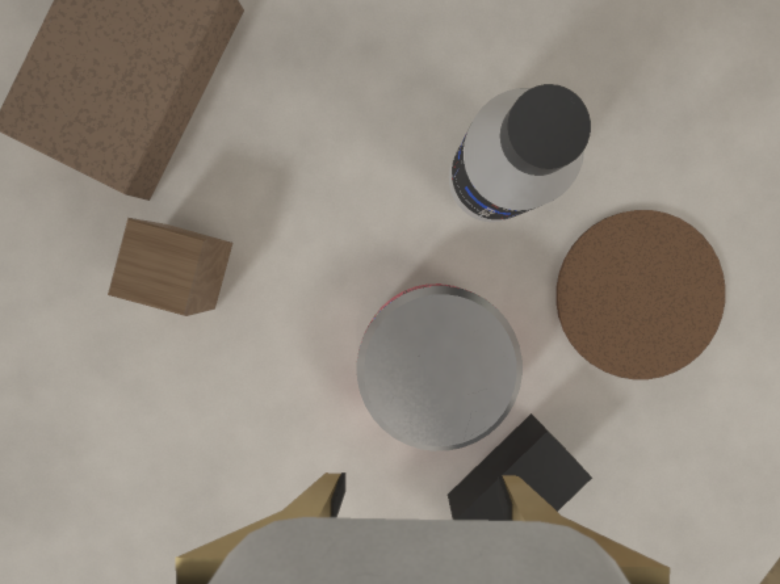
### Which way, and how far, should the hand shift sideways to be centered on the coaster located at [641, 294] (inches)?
Right 4.9in.

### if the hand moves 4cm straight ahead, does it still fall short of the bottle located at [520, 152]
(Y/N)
N.

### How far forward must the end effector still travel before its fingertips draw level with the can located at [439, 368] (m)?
0.093m.

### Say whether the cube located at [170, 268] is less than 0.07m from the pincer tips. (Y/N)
N.

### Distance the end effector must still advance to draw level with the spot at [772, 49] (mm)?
140mm.

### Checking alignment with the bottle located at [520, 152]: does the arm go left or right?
Right.

